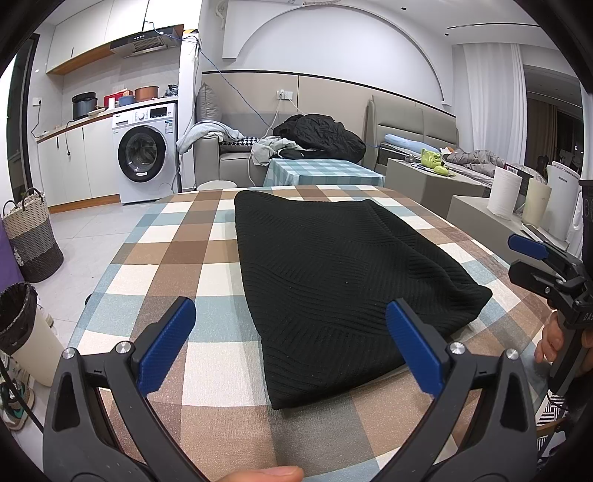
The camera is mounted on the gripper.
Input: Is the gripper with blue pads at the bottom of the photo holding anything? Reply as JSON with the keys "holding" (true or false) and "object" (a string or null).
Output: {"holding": false, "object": null}
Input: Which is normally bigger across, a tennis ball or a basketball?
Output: A basketball is normally bigger across than a tennis ball.
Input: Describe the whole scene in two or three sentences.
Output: This is a lived-in home interior with pale walls, white cabinets and a front-loading washing machine at the back left. In the foreground, a black textured cloth is spread on a table with a multicoloured checked covering, with blue-padded grippers around it. Behind it are a grey sofa area with clothes piled on it and a smaller table with a blue and white checked cover.
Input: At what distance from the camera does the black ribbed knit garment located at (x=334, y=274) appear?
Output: 29 cm
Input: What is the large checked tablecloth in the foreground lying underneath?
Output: It is lying underneath a dark piece of textured fabric.
